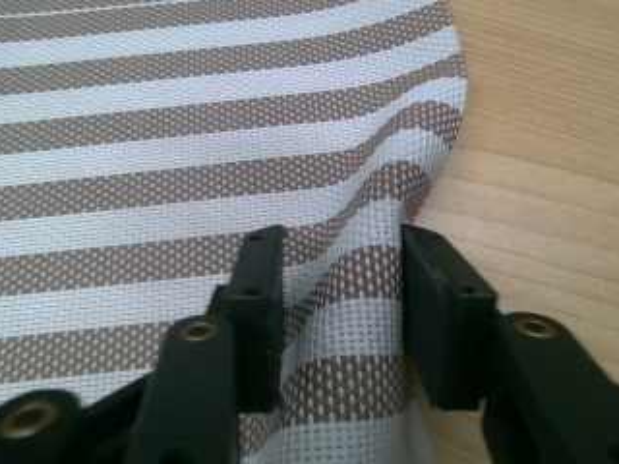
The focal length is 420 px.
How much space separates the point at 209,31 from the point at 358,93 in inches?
2.45

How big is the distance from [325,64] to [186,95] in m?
0.051

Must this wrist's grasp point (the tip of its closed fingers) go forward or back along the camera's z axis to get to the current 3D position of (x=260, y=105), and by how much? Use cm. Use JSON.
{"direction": "forward", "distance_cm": 3.5}

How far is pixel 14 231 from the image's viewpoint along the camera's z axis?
5.18 inches

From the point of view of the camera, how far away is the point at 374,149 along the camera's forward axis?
117 millimetres

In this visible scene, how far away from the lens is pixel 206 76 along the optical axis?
15.1 centimetres

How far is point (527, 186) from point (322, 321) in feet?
0.283

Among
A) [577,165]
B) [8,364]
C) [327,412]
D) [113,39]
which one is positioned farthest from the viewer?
[113,39]

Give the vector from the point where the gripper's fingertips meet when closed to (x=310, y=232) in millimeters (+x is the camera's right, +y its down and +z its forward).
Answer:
(-7, -6, 1)

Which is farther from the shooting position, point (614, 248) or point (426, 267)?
point (614, 248)

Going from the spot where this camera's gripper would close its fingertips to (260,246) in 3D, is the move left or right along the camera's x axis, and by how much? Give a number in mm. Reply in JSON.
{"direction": "left", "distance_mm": 18}

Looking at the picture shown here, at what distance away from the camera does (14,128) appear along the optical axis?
14.5cm

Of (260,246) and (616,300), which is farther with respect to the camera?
(616,300)

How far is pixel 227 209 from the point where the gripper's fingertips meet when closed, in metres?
0.034

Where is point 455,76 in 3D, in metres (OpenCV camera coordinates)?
(0.049, -0.053, 0.142)

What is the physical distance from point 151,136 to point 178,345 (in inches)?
3.87

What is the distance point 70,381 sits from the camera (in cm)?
9.5

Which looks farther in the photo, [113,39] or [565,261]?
[113,39]

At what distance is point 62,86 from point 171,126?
45 mm

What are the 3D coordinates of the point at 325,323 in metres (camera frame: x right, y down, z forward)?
(0.003, 0.019, 0.085)

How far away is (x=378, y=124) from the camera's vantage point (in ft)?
0.438

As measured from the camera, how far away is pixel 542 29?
0.156m

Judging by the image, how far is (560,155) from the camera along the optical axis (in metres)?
0.135

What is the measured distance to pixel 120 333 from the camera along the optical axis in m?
0.100

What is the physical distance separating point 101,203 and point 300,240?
0.061m

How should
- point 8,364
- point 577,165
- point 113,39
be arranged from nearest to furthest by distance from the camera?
point 8,364, point 577,165, point 113,39

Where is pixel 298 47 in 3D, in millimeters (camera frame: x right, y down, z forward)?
(-4, -69, 156)
